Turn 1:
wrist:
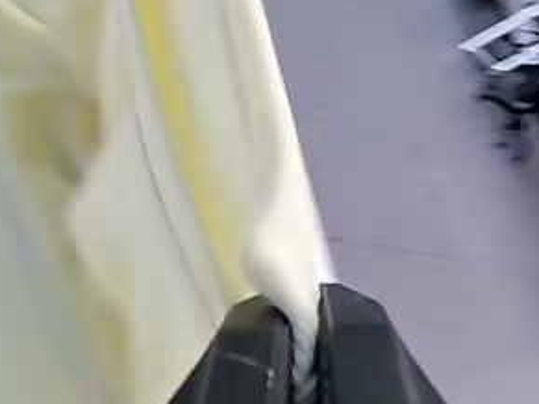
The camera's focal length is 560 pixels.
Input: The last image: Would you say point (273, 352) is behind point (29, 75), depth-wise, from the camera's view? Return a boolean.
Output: False
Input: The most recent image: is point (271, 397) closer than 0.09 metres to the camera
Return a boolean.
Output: True
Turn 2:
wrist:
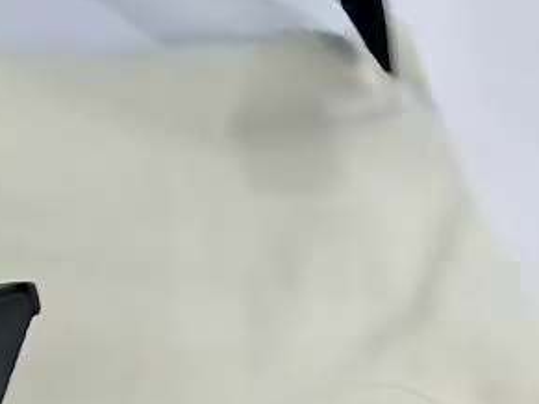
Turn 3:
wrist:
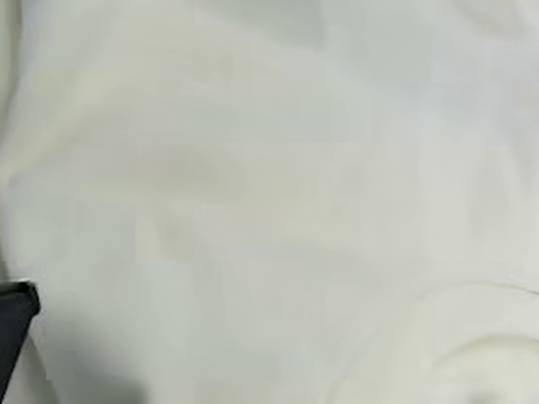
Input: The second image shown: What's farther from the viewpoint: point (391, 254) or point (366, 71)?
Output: point (366, 71)
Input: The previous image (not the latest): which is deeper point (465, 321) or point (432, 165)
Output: point (432, 165)
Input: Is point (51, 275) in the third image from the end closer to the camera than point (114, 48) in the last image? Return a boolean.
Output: False
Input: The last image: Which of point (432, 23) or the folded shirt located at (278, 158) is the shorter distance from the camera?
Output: folded shirt located at (278, 158)
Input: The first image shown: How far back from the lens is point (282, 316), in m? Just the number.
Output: 0.08
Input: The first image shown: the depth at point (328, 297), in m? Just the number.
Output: 0.08
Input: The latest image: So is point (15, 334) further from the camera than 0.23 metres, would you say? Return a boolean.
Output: False
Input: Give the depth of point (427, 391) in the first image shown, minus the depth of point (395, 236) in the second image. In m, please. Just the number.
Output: -0.19
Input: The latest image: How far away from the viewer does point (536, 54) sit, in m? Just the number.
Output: 0.22
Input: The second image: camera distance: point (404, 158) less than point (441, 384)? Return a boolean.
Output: False
